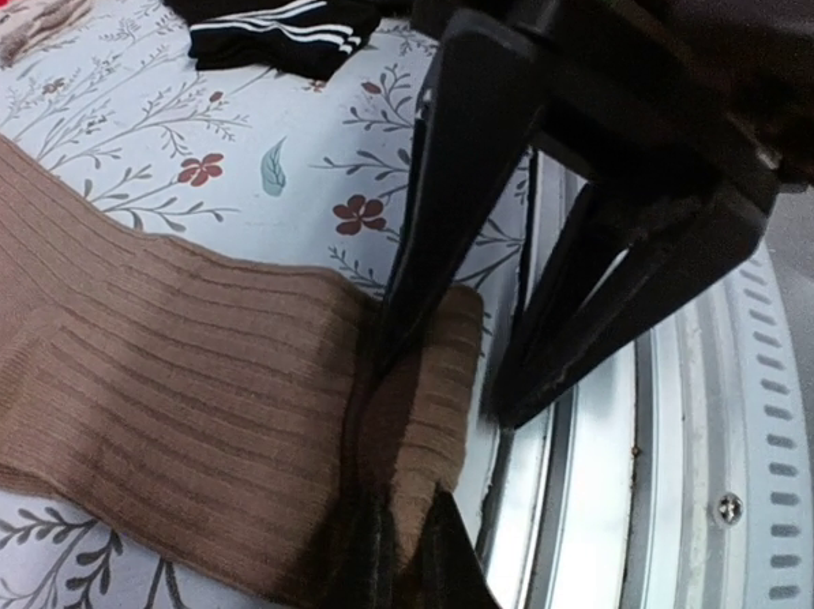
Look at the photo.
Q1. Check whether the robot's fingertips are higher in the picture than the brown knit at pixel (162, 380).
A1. no

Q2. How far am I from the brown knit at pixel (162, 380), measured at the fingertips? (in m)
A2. 0.066 meters

